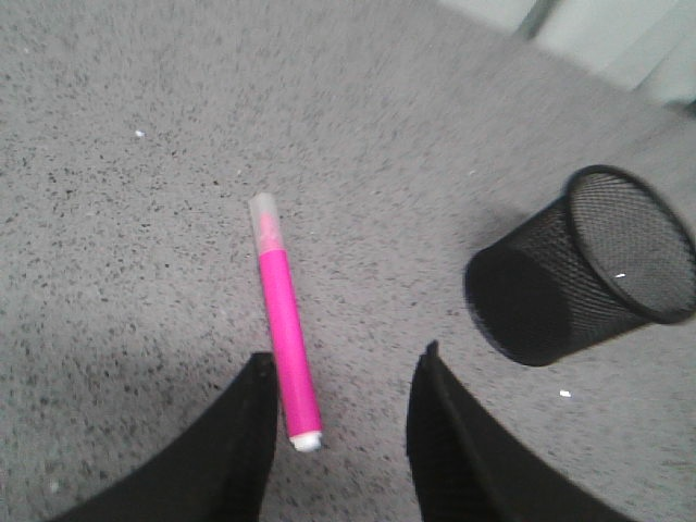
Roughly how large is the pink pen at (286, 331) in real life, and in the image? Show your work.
Actual span ≈ 13.9 cm
Edge pixels: (262, 192), (308, 450)
Span in the image = sqrt((308 - 262)^2 + (450 - 192)^2) = 262 px
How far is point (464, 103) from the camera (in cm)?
42.6
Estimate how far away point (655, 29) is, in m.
0.486
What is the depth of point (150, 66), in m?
0.321
